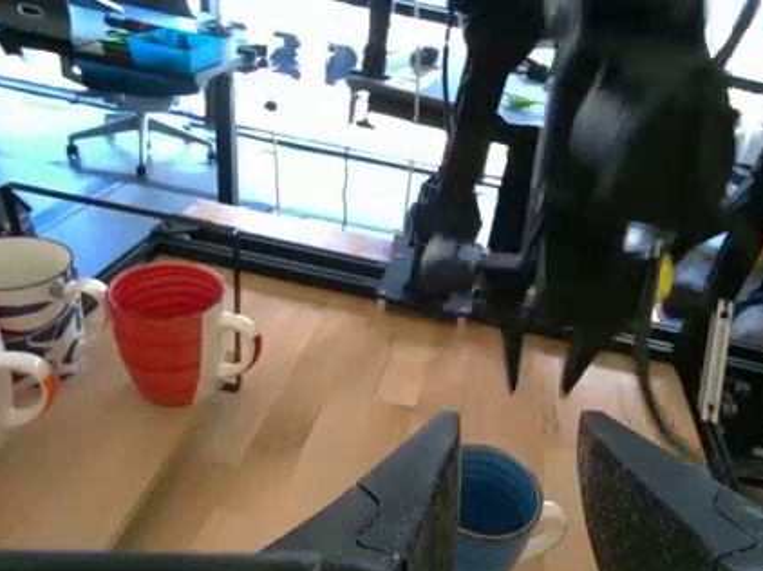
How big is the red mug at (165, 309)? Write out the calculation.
Physical size ≈ 12.3 cm
Edge pixels: (137, 266), (217, 389)
Size in pixels = sqrt((217 - 137)^2 + (389 - 266)^2) = 147 px
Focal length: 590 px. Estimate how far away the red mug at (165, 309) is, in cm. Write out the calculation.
Depth = focal length * physical size / size in pixels = 590 * 12.3 / 147 = 49.4 cm
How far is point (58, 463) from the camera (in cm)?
43.6
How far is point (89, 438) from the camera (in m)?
0.459
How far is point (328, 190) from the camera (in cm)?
279.0
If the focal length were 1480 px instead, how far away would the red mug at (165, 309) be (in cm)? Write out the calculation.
Depth = focal length * physical size / size in pixels = 1480 * 12.3 / 147 = 123.8 cm
